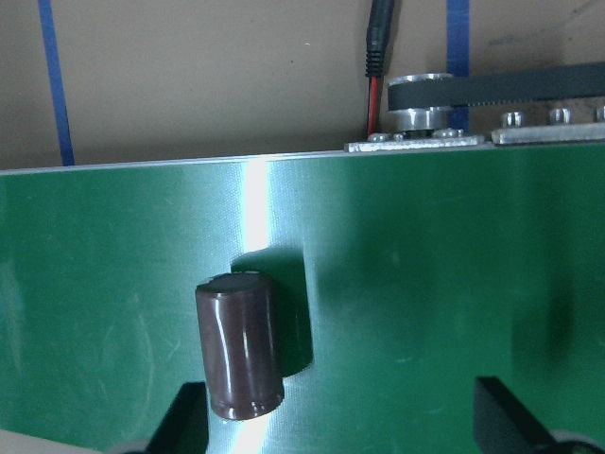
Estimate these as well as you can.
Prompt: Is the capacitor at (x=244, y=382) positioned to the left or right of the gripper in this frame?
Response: left

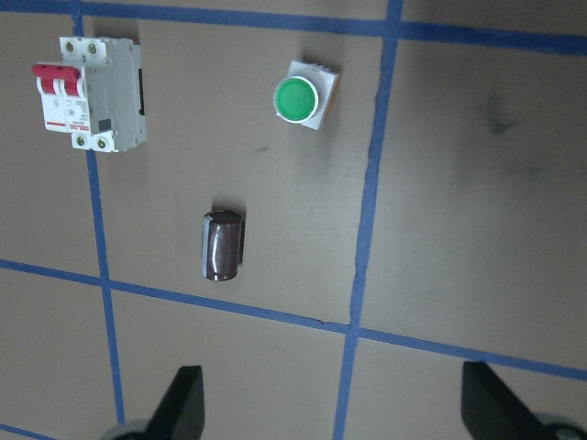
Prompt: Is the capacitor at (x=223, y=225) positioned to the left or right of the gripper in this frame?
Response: left

